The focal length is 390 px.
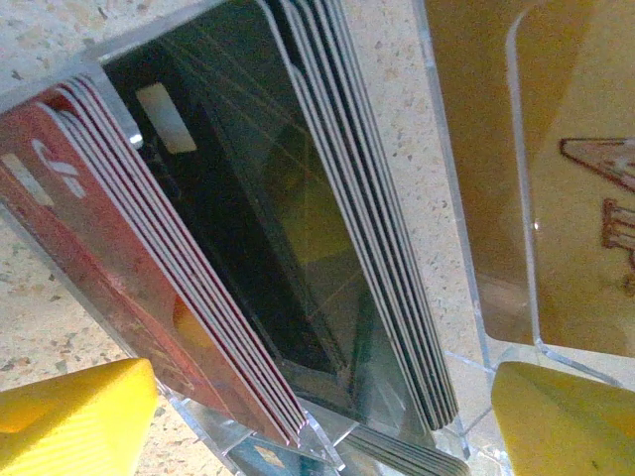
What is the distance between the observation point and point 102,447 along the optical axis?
73 millimetres

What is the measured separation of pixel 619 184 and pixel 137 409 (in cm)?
10.4

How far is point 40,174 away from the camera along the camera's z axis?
0.219 ft

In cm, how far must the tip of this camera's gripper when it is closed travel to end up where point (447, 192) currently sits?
11.8

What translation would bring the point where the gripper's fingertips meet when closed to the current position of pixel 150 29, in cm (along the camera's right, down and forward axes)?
(-4.4, -8.7, 0.4)

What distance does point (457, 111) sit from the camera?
2.65 inches

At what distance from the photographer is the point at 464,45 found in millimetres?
61

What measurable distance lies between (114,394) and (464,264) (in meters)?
0.171

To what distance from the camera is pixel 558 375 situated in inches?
3.12

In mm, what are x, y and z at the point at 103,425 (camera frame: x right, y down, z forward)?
(-41, 36, 73)

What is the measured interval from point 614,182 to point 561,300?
0.027 metres

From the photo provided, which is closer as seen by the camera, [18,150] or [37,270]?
[18,150]

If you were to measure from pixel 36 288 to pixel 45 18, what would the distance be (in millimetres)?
65

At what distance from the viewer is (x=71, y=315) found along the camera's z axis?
0.107m

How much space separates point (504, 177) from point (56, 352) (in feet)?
0.398

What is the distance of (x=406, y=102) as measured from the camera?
0.493ft

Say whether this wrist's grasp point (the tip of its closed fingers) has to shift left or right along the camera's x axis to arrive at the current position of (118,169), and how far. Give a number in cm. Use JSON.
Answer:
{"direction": "left", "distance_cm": 3.1}

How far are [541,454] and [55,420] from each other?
0.088 metres

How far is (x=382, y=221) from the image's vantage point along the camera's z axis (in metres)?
0.058

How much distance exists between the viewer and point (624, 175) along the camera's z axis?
0.062m

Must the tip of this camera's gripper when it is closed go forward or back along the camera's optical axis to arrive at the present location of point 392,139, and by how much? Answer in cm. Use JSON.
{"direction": "forward", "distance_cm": 5.9}

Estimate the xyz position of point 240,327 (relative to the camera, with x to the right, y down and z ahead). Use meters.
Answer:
(-0.014, 0.017, 0.072)

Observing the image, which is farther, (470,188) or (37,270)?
(37,270)

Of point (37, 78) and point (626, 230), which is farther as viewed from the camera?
point (37, 78)

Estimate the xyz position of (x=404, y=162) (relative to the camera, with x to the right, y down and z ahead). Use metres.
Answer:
(0.036, -0.031, 0.158)
